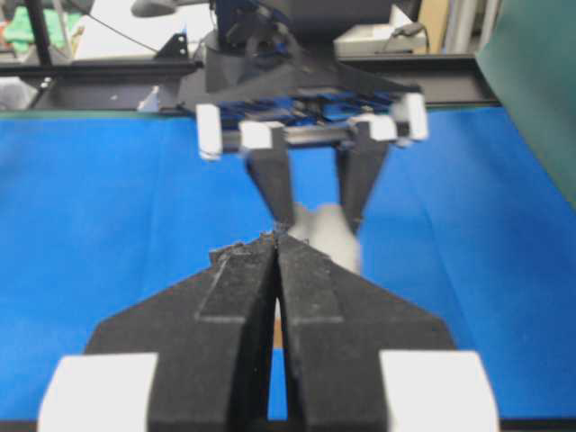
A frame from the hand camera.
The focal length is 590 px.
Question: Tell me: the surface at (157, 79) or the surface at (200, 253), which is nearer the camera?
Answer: The surface at (200, 253) is in front.

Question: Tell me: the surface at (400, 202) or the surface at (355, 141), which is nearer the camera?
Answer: The surface at (355, 141) is in front.

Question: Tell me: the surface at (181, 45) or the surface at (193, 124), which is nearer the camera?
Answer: The surface at (193, 124) is in front.

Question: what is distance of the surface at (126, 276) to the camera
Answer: It's about 539 mm away.

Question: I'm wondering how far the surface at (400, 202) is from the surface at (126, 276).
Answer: Roughly 295 mm in a straight line.

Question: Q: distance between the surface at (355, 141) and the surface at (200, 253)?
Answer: roughly 262 mm

